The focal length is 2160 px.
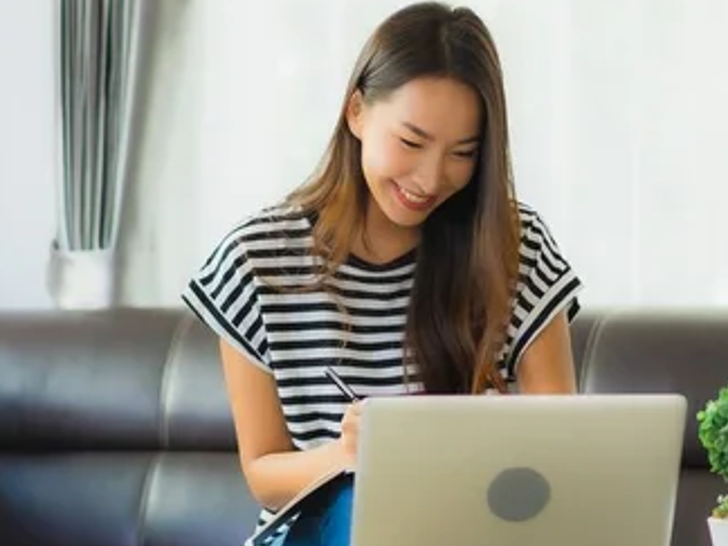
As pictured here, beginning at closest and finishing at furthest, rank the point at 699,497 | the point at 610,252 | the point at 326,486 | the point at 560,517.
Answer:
the point at 560,517 → the point at 326,486 → the point at 699,497 → the point at 610,252

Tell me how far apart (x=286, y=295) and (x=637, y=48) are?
1.29 m

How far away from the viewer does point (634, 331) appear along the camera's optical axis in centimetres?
330

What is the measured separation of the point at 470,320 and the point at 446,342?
4 cm

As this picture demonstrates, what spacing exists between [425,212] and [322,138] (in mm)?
1463

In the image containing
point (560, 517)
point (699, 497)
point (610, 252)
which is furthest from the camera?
point (610, 252)

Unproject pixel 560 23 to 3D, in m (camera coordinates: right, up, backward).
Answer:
(0.34, 0.44, -3.76)

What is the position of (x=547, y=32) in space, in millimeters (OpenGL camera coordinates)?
(321, 422, -3773)

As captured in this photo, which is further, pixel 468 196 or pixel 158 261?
pixel 158 261

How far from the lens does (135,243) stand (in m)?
4.13

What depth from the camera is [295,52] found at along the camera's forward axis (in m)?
3.99

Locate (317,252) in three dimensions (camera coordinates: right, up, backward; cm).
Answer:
(-6, 2, -263)

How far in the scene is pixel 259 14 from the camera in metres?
4.03

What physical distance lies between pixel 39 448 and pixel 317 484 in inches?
59.5

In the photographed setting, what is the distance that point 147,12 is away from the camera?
4.11 metres

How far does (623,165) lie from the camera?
3.71 m

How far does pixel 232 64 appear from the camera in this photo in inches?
160

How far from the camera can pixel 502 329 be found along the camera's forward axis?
258cm

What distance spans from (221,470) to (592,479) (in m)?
1.55

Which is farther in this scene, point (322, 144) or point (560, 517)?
point (322, 144)

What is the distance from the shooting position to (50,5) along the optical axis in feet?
13.9

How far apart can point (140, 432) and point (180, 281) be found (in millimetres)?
572

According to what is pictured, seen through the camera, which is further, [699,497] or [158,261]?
[158,261]
